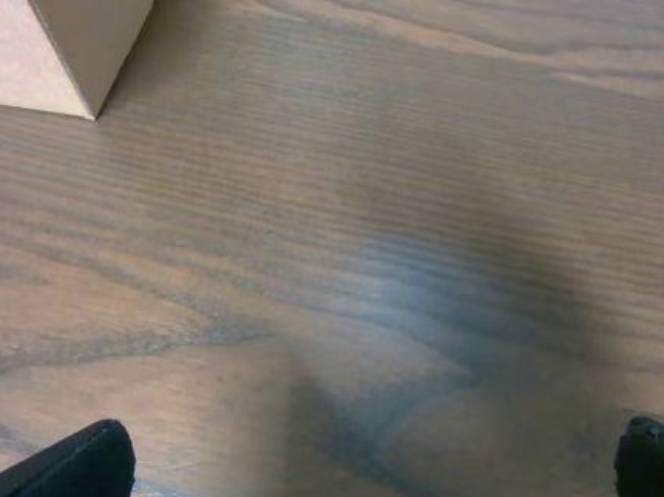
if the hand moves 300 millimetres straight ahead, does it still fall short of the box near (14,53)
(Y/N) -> N
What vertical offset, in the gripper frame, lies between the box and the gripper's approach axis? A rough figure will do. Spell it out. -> Up: seventy millimetres
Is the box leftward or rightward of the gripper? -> Left
